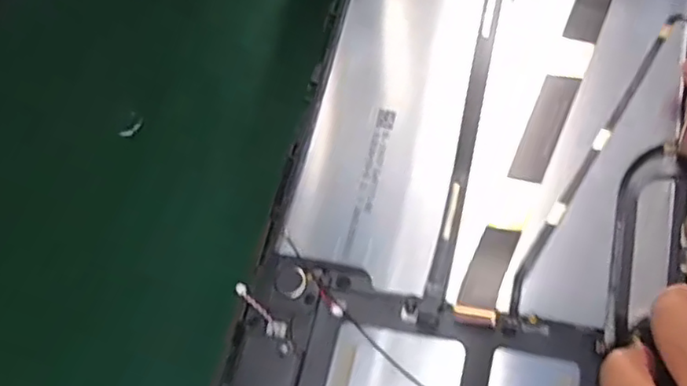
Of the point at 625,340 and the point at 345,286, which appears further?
the point at 345,286

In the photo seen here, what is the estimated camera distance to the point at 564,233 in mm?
206

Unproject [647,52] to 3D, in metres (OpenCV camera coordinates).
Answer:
(0.116, -0.054, 0.224)

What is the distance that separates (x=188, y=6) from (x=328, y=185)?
190 mm

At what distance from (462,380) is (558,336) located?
0.034 metres

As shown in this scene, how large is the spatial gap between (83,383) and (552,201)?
229 millimetres

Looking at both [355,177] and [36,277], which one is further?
[36,277]

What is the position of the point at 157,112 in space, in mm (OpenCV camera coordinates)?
(-93, -42, 366)

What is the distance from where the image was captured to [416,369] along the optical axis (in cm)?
20.3

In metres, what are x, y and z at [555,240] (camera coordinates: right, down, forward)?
(0.073, 0.016, 0.206)

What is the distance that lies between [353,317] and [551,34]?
0.425ft

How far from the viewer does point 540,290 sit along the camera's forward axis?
7.93 inches

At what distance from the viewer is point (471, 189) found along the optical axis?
0.221 m

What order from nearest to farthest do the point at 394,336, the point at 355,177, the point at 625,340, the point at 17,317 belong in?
the point at 625,340
the point at 394,336
the point at 355,177
the point at 17,317

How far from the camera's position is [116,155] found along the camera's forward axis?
1.192 feet

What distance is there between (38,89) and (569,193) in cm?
29.9

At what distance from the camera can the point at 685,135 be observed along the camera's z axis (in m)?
0.196

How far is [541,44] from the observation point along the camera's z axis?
235 millimetres

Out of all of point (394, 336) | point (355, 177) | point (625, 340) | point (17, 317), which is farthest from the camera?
point (17, 317)

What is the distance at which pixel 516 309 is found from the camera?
0.201 metres

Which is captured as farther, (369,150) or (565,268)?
(369,150)

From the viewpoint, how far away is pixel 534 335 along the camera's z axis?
19.7 cm
